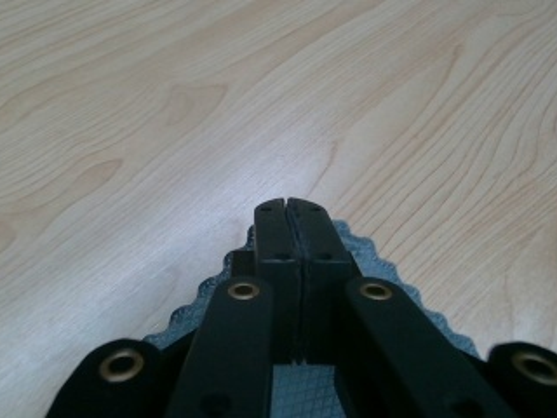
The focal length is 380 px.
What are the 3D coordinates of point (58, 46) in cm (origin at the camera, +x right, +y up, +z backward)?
(-11.7, 8.6, -18.9)

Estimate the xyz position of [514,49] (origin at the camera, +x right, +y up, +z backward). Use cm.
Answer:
(14.3, 9.7, -24.0)

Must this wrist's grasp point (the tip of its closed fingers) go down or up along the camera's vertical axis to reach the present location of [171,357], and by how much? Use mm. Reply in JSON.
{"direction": "down", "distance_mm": 19}

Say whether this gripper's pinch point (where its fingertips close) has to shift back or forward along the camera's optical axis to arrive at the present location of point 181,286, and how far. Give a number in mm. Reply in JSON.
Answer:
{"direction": "forward", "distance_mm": 34}

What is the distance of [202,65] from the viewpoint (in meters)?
0.198

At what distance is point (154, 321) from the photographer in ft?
0.456

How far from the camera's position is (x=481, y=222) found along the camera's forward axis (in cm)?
18.1

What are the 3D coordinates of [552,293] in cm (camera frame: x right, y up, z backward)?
(11.7, -3.6, -17.1)

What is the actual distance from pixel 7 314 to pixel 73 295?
2.4 cm

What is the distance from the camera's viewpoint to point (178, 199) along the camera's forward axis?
162mm

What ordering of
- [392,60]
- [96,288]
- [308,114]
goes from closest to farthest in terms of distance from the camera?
[96,288] → [308,114] → [392,60]

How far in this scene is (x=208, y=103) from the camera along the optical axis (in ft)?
0.615

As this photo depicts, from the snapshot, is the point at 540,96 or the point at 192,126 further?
the point at 540,96

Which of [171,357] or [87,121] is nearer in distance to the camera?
[171,357]

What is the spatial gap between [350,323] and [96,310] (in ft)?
0.350

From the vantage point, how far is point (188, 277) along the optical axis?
0.148 m

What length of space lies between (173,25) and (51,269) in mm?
148

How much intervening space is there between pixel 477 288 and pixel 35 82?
0.227 m

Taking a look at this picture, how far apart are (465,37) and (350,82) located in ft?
0.292

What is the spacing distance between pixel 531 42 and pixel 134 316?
276mm

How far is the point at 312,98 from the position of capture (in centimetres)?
19.9

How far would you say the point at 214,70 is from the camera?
198mm

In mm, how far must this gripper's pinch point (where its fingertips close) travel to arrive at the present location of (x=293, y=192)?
62

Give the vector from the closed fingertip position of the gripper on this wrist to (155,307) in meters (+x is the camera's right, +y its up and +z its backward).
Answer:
(-0.048, -0.031, -0.028)

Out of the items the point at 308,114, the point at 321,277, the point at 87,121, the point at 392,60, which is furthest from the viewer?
the point at 392,60

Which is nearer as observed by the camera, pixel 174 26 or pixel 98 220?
pixel 98 220

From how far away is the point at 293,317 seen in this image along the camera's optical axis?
0.082 meters
